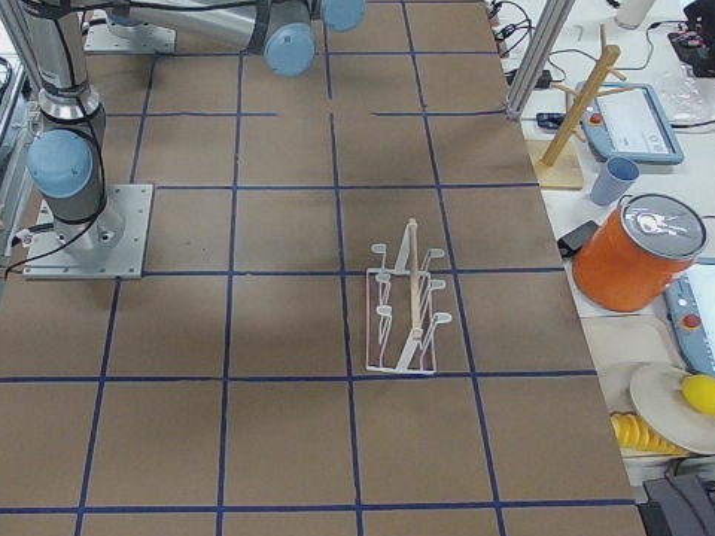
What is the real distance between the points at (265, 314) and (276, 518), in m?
0.395
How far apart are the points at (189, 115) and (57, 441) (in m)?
0.855
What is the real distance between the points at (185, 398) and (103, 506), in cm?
23.2
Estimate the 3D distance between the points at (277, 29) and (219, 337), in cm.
57.2
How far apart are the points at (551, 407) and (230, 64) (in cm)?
117.2
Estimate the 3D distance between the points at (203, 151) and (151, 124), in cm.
16.7
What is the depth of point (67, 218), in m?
1.111
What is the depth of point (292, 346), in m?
1.097
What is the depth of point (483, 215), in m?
1.250
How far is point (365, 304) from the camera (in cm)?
113.5
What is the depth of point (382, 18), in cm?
161.5
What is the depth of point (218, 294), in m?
1.154
